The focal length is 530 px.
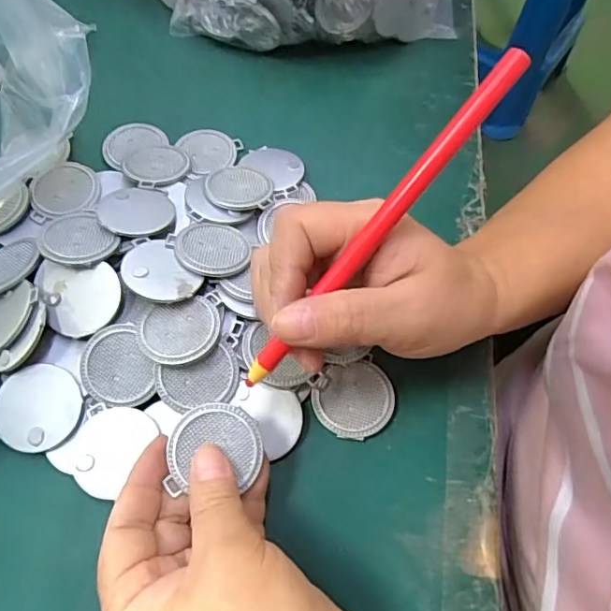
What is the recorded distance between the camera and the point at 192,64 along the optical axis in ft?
1.233

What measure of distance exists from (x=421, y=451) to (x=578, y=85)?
4.832 ft

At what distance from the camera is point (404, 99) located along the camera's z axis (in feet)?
1.207

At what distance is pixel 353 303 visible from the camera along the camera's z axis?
0.648 ft

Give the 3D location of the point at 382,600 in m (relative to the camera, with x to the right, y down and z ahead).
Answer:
(0.033, 0.128, 0.234)

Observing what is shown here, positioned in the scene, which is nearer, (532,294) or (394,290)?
(394,290)

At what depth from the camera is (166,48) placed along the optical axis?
0.383 metres

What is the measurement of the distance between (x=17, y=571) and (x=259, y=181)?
0.230 metres

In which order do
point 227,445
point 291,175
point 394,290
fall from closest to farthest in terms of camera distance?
point 394,290 → point 227,445 → point 291,175

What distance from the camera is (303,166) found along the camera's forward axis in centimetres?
33.1

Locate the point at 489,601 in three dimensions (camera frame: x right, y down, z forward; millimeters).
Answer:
(80, 129, 236)

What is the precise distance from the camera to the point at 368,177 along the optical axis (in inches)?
13.23

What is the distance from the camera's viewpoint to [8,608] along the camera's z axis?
227 mm

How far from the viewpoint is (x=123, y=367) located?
25.8 cm

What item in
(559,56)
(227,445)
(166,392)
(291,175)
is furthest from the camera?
(559,56)

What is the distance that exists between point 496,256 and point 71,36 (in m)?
0.247

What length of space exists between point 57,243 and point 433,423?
0.213m

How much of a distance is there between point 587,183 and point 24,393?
1.008ft

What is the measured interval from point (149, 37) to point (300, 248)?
10.92 inches

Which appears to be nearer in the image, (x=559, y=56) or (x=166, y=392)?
(x=166, y=392)

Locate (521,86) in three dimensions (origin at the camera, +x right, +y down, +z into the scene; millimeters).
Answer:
(471, -478, 1147)

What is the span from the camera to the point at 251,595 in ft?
0.560
